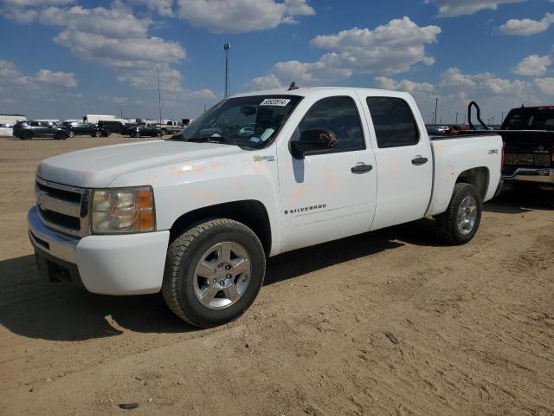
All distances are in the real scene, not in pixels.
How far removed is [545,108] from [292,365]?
30.6ft

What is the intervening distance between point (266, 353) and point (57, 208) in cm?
187

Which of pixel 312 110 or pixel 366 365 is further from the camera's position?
pixel 312 110

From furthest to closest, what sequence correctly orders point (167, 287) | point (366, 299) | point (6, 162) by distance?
point (6, 162), point (366, 299), point (167, 287)

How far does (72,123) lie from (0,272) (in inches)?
2129

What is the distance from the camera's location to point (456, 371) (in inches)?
121

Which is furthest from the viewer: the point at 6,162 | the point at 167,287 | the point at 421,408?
the point at 6,162

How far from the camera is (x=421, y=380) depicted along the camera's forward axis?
298cm

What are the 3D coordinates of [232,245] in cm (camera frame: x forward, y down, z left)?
(365, 30, 35)

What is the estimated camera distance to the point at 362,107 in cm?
473

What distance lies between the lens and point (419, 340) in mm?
3502

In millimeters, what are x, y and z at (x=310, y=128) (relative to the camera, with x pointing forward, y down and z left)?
(4250, -726, -306)

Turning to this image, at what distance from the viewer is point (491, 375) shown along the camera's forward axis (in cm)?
302

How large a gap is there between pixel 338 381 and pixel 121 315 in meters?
1.98

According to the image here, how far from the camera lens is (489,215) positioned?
27.4 ft

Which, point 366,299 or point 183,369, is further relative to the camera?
point 366,299

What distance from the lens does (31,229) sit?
3.81 meters

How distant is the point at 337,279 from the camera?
4797 millimetres

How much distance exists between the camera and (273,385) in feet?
9.59

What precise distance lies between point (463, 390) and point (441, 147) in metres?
3.34

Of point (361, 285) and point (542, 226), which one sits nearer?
point (361, 285)

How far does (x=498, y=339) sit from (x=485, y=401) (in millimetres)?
889

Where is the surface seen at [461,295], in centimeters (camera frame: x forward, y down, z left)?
(438, 83, -175)
